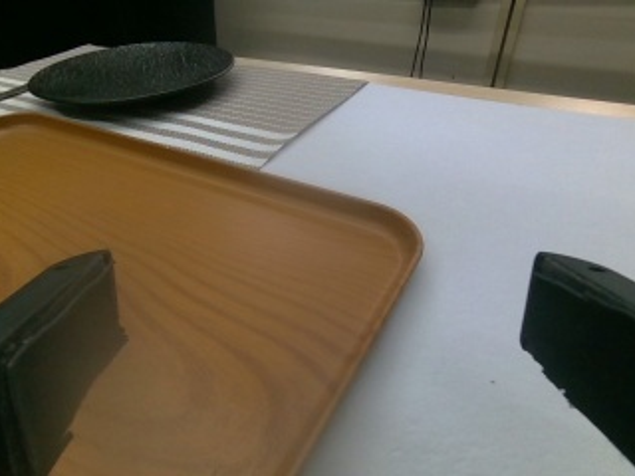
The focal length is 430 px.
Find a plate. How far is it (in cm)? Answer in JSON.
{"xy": [131, 74], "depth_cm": 47.4}
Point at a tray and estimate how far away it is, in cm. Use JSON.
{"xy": [266, 262], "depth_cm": 22.0}
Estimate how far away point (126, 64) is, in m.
0.49
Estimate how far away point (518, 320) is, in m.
0.19
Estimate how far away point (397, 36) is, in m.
1.38
